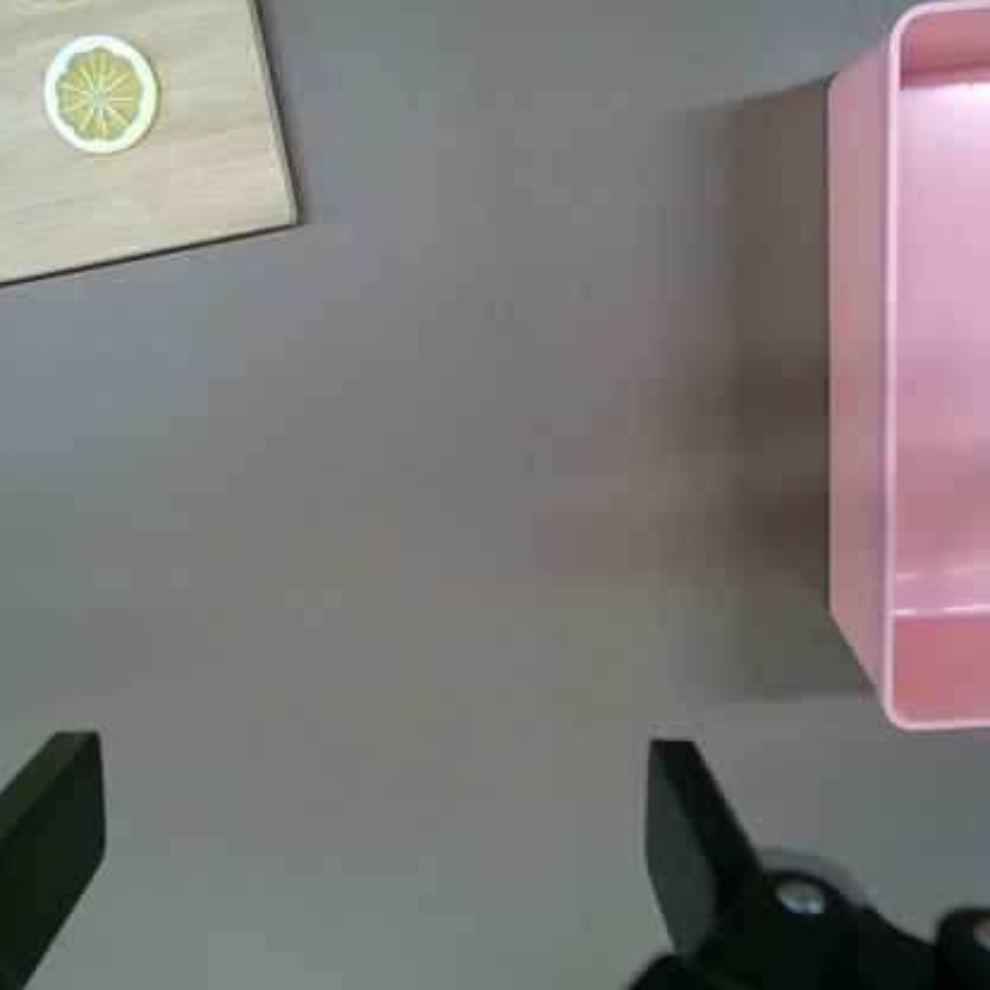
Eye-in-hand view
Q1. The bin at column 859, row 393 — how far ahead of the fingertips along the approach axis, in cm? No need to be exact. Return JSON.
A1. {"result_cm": 28}

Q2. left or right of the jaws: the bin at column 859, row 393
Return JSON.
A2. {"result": "right"}

